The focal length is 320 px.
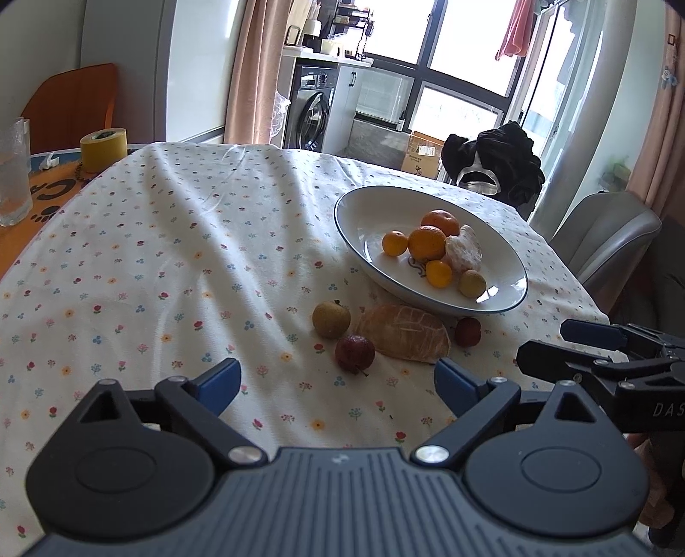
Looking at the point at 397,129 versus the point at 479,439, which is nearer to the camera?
the point at 479,439

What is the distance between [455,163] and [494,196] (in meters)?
0.208

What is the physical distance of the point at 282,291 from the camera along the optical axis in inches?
9.98

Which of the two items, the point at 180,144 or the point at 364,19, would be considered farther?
the point at 364,19

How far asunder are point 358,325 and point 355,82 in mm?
2598

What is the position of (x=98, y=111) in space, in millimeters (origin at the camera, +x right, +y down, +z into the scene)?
(-732, -530, 651)

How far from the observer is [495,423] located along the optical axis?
0.231 ft

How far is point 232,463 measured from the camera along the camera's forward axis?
56mm

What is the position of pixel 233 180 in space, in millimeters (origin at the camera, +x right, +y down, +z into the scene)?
(-138, -138, 385)

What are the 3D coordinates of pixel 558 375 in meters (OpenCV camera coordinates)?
(0.120, 0.049, 0.138)

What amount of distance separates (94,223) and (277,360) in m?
0.254

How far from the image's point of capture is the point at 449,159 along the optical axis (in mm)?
1169

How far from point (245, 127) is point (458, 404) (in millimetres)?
1282

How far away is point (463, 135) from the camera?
248.7 centimetres

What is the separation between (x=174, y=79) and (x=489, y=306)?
100.5cm

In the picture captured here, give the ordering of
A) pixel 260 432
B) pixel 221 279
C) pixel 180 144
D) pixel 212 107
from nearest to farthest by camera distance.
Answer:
1. pixel 260 432
2. pixel 221 279
3. pixel 180 144
4. pixel 212 107

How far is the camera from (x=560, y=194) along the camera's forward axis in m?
1.077

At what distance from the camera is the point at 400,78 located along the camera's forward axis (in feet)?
7.728

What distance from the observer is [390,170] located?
53.6 cm

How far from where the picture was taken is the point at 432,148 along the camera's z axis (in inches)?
88.90

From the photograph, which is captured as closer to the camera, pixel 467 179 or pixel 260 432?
pixel 260 432

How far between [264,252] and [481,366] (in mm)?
215

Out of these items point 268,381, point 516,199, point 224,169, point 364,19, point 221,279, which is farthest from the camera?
point 364,19
